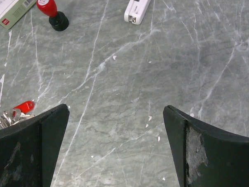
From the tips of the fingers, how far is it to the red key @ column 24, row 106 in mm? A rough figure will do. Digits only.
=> 281
